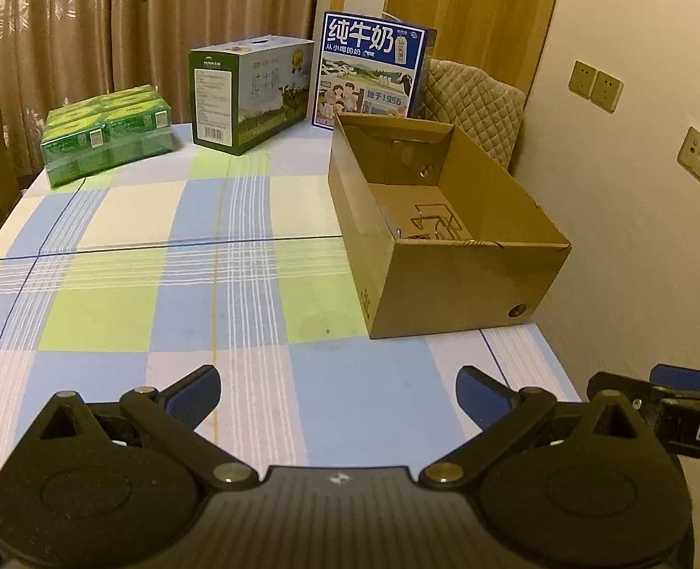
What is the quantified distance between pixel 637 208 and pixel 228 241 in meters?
0.856

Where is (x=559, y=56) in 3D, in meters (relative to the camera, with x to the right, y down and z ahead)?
(0.592, -0.632, 0.737)

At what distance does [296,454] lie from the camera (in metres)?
0.282

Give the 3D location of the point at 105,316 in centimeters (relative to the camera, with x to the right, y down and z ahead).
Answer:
(-27.6, 3.7, 34.3)

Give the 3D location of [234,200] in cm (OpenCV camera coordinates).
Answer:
(-17.9, -13.1, 53.5)

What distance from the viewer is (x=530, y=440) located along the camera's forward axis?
7.3 cm

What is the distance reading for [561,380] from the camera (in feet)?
1.209

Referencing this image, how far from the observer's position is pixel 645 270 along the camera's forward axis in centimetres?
62.8

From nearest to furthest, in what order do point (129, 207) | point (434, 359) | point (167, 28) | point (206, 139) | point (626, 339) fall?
point (434, 359) < point (129, 207) < point (206, 139) < point (626, 339) < point (167, 28)

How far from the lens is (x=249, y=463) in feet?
0.879

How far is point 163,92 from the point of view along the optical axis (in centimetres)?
126.9

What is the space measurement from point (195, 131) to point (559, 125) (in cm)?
92.0

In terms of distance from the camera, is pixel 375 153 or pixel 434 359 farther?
pixel 375 153

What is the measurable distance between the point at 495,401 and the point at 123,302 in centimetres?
40.2

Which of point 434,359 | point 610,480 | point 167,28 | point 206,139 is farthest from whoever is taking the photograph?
point 167,28

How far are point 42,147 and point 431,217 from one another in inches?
27.49

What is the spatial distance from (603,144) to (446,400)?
78.8 cm

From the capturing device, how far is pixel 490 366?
1.231 feet

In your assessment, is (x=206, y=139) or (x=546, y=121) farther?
(x=546, y=121)

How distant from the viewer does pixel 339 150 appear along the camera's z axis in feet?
1.584

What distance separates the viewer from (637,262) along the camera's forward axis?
65.1 centimetres

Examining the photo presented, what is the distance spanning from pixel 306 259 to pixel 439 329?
0.614 ft

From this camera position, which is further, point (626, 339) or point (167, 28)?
point (167, 28)
